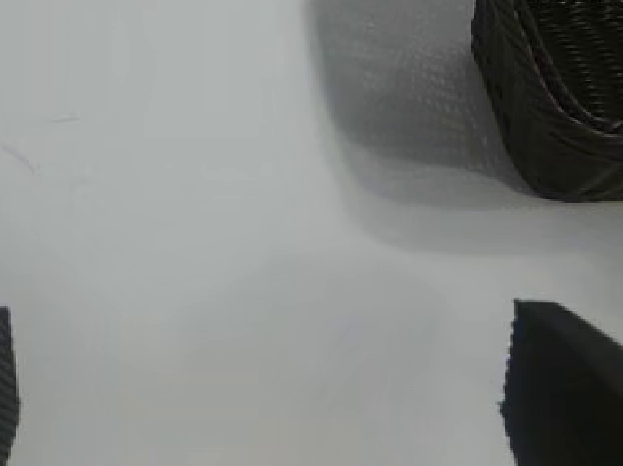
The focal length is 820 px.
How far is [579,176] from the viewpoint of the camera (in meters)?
0.40

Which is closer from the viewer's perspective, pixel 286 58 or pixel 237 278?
pixel 237 278

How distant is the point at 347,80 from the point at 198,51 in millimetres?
90

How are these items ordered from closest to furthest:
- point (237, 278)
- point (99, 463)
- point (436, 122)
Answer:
point (99, 463)
point (237, 278)
point (436, 122)

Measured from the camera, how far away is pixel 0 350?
0.12 metres

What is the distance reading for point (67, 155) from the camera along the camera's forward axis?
16.85 inches

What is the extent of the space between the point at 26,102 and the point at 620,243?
0.32 meters

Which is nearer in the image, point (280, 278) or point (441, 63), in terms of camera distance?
point (280, 278)

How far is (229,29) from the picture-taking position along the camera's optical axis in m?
0.49

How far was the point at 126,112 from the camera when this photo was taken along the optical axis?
1.474ft

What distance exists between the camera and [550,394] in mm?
114

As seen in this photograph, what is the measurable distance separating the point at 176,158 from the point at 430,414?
18.2 centimetres

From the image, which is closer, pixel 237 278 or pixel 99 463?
pixel 99 463

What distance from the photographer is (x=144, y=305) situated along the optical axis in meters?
0.38

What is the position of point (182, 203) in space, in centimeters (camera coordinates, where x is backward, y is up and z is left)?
(-41.8, 1.5, 6.6)

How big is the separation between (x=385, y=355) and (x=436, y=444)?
44 millimetres

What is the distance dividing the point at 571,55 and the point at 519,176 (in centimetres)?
9.9

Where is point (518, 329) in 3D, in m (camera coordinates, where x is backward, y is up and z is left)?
(-0.124, -0.014, -0.030)

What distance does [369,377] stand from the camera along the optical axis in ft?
1.24

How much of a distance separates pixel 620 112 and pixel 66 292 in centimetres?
31.5

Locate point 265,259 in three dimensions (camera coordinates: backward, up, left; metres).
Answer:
(-0.405, -0.013, 0.022)

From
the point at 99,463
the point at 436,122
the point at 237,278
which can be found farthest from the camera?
the point at 436,122

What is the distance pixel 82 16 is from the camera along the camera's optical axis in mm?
487
